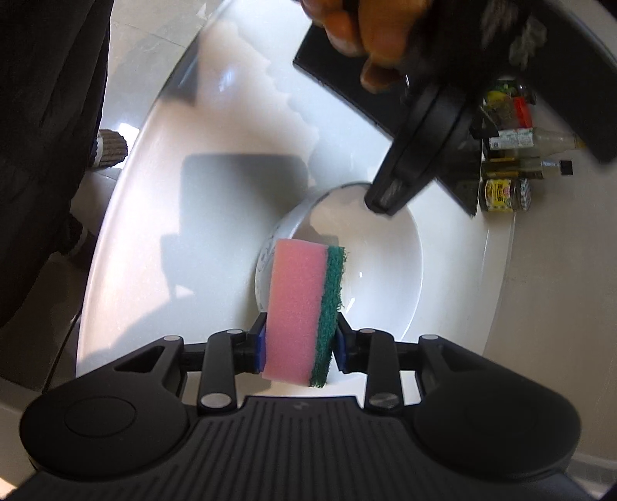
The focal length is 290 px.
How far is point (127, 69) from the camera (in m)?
0.814
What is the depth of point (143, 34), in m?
0.808
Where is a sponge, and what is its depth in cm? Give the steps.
Pixel: (307, 270)
Endpoints: (268, 309), (336, 316)
Span in the image = √((336 − 268)² + (316 − 309)²) = 68 px
Physical span ≈ 2.9 cm
Depth = focal length × physical span / span in the image = 290 × 2.9 / 68 = 12.4 cm
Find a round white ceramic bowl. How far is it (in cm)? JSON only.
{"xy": [382, 279], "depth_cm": 26.7}
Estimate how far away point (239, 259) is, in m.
0.246
